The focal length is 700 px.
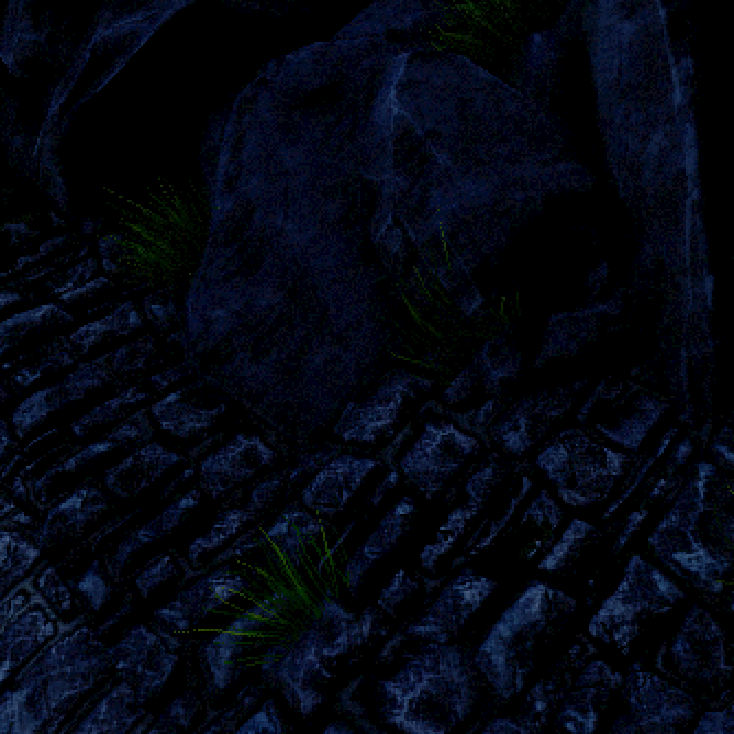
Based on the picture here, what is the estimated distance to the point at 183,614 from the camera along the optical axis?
13.2 ft

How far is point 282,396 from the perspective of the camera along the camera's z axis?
488 cm

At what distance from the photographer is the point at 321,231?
17.1ft

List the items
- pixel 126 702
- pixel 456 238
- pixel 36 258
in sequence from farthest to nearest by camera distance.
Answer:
1. pixel 36 258
2. pixel 456 238
3. pixel 126 702

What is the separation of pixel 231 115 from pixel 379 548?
3628mm

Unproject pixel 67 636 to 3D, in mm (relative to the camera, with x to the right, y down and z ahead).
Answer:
(-1807, 1635, 4143)

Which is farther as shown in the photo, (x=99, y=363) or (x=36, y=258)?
(x=36, y=258)

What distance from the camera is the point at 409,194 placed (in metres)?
4.79

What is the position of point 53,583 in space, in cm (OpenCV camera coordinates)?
(-196, 137, 435)

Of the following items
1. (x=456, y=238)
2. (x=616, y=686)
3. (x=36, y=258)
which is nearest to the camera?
(x=616, y=686)

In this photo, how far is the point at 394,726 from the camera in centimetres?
348

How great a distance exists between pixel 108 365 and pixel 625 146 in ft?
12.7

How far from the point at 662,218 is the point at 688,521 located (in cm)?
189

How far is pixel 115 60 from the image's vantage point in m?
5.72

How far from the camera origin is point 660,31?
14.2 feet

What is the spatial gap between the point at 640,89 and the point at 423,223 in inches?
60.9

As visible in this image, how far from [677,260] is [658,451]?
3.91ft

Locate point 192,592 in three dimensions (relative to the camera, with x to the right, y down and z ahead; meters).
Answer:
(-1.04, 1.35, 4.11)

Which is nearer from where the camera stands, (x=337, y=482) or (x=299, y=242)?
(x=337, y=482)

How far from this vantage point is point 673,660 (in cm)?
349

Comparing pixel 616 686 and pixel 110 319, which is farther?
pixel 110 319

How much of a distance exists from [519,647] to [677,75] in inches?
134

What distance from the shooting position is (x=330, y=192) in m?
5.31
